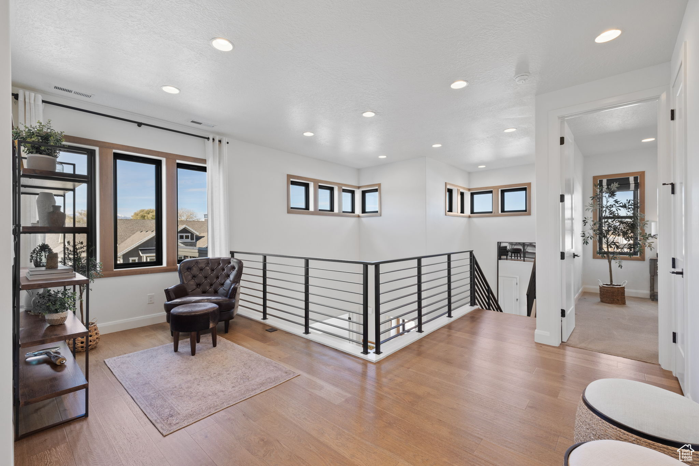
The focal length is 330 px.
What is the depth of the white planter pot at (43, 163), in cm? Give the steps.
Edge pixels: (26, 160), (56, 164)
Physical span ~ 19.9 cm
Span in pixels = sqrt((56 - 26)**2 + (164 - 160)**2) = 30 px
Depth = focal length * physical span / span in pixels = 330 * 19.9 / 30 = 218.9 cm
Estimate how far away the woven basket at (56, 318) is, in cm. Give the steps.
Edge pixels: (44, 316), (68, 312)
Physical span ~ 16.1 cm
Span in pixels = sqrt((68 - 44)**2 + (316 - 312)**2) = 24 px
Depth = focal length * physical span / span in pixels = 330 * 16.1 / 24 = 221.4 cm
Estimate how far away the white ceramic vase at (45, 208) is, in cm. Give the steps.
Edge pixels: (46, 192), (46, 226)
Physical span ~ 22.6 cm
Span in pixels = 226 - 192 = 34 px
Depth = focal length * physical span / span in pixels = 330 * 22.6 / 34 = 219.4 cm
